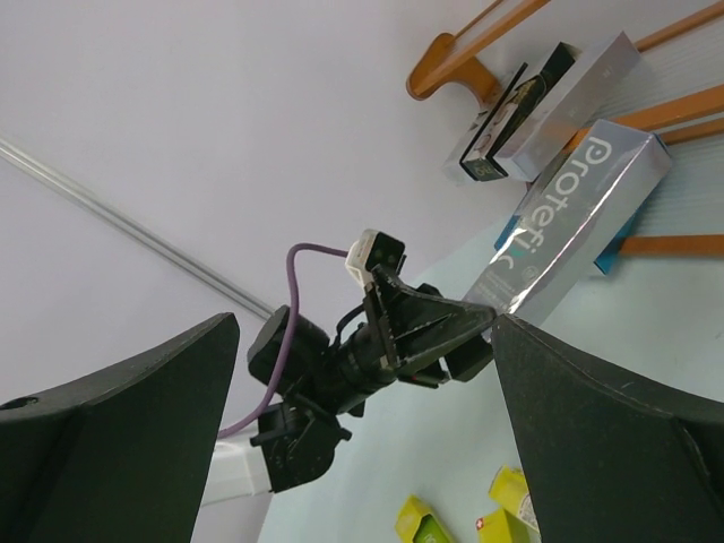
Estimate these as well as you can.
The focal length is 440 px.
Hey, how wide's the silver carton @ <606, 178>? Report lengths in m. 0.054 metres.
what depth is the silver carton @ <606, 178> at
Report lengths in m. 0.279 metres.
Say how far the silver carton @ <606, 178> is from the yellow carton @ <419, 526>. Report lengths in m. 0.420 metres.
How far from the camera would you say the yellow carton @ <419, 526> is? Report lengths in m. 0.496 metres.
